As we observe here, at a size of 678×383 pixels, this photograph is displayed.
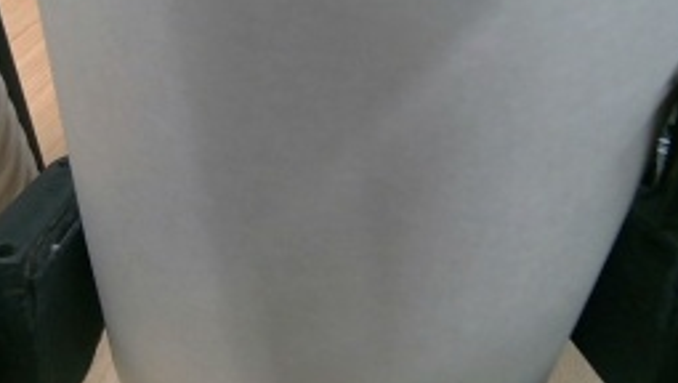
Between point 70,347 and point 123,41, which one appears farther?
point 70,347

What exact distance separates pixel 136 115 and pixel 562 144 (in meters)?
0.037

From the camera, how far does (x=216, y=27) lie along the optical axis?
42mm

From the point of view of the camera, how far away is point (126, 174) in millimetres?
55

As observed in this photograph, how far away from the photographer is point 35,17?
0.335 m

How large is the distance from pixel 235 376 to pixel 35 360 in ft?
0.083

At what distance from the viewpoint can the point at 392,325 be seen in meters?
0.062

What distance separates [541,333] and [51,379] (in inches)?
2.36

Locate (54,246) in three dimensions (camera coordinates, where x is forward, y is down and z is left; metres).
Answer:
(0.071, 0.007, 0.037)

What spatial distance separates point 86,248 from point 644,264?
73mm

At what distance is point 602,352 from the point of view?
0.292 feet

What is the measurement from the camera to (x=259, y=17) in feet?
0.136

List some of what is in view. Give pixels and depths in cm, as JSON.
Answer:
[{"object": "cup", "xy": [362, 136], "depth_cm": 4.8}]

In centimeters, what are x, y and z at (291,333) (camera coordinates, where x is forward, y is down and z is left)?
(6.2, 1.5, 0.5)

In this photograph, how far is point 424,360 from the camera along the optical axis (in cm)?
6.6

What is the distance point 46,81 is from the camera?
0.983 ft

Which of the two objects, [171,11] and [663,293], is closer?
[171,11]
